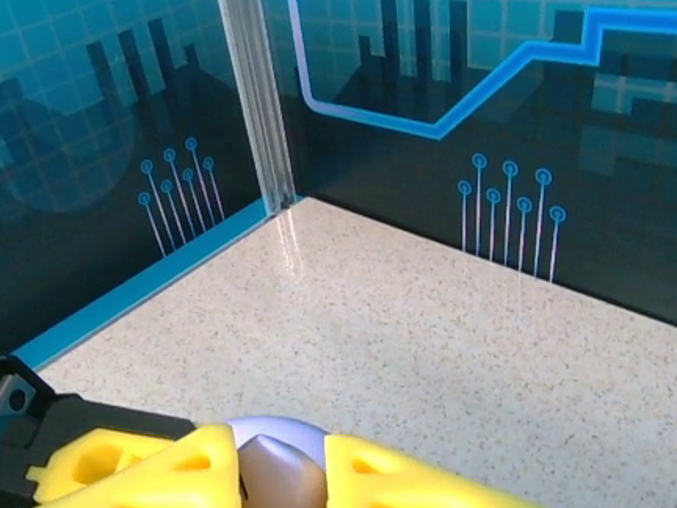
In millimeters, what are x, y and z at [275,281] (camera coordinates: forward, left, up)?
(764, 80, -34)

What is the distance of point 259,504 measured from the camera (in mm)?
90

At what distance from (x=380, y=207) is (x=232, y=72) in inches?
10.96

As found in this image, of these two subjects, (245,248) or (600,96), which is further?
(245,248)

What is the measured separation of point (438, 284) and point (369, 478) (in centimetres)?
65.8

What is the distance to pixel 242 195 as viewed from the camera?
933 mm

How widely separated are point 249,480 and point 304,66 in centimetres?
77.2

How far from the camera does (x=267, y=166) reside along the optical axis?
36.37 inches

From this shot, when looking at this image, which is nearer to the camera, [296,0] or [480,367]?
[480,367]

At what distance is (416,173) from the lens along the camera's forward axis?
2.526 feet

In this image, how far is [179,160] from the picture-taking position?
82.4cm

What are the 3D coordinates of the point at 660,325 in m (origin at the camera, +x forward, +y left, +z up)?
(0.634, -0.314, -0.069)

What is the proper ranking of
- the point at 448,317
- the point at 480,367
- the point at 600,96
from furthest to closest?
1. the point at 448,317
2. the point at 480,367
3. the point at 600,96

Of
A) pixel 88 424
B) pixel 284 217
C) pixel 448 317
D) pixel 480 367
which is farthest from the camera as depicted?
pixel 284 217

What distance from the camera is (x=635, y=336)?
0.625 m

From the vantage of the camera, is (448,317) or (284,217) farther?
(284,217)

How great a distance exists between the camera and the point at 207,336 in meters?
0.694

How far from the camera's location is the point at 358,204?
874mm

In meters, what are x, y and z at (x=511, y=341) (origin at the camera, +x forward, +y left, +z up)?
(0.639, -0.172, -0.087)

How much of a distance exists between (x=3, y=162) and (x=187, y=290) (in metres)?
0.264

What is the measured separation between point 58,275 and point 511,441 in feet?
1.814

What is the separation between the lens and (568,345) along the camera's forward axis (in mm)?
625

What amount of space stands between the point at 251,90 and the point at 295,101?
0.213 feet
